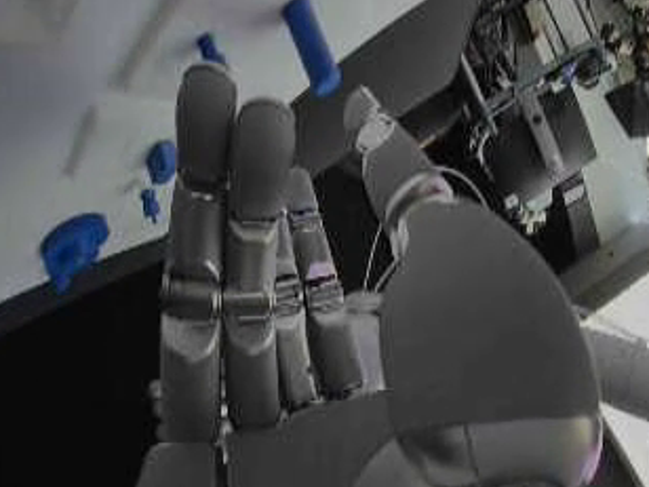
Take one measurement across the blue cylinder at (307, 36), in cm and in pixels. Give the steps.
Physical size ≈ 4.6 cm
Edges: (293, 1), (331, 92)
Apparent size = √((331 − 293)² + (92 − 1)²) = 99 px
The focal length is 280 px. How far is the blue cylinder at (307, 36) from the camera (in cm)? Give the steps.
Depth = focal length × physical size / apparent size = 280 × 4.6 / 99 = 13.0 cm
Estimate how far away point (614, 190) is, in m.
2.70
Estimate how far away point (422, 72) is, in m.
0.42
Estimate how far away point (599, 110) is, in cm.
256.5
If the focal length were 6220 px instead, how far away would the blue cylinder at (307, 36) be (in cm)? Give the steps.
Depth = focal length × physical size / apparent size = 6220 × 4.6 / 99 = 289.0 cm
